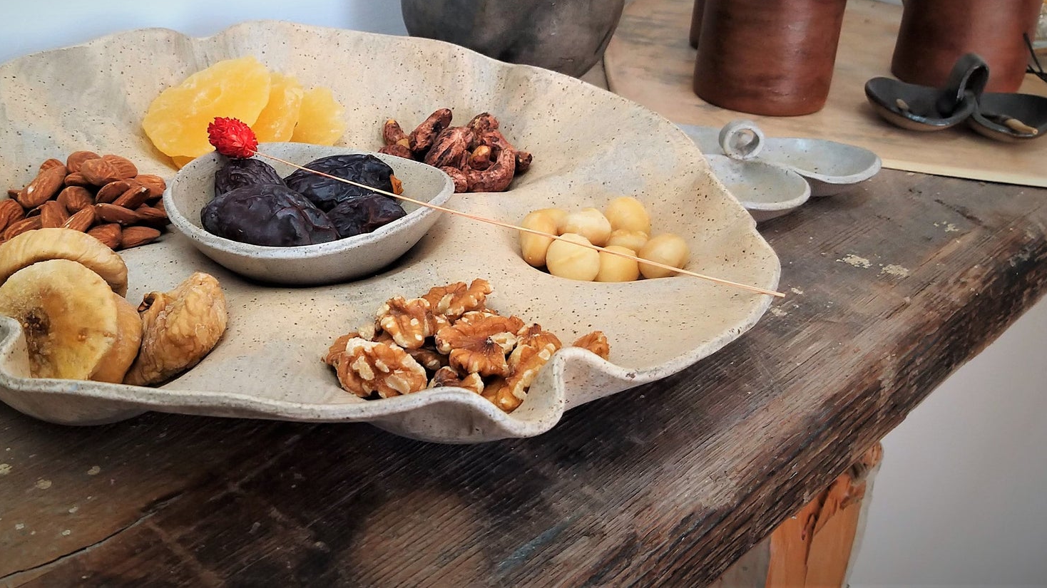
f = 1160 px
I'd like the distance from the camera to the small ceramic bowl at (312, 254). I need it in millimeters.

~475 mm

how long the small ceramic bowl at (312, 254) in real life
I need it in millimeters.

~112 mm

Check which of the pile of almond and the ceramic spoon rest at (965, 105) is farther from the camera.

the ceramic spoon rest

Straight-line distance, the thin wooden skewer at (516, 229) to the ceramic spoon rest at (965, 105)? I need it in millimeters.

~338 mm

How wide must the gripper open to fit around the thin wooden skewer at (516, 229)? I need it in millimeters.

~2 mm

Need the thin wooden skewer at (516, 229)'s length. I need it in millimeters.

~244 mm

